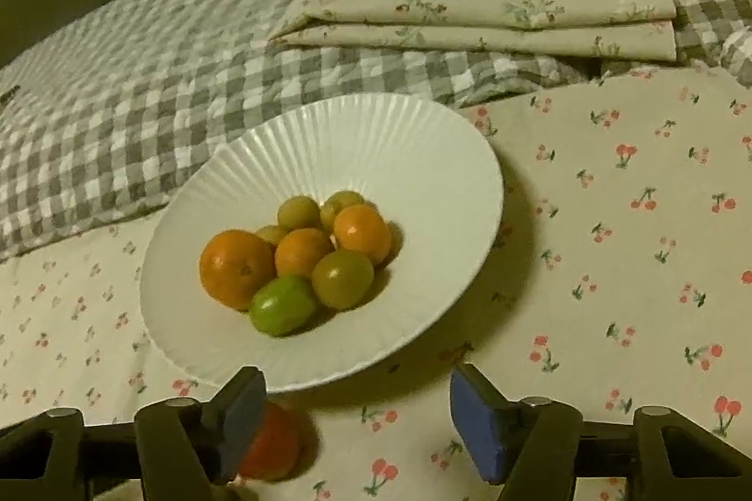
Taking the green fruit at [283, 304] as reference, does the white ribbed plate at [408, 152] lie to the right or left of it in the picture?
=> right
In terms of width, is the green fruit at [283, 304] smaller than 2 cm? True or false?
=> false
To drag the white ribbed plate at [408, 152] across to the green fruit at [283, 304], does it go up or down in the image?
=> down
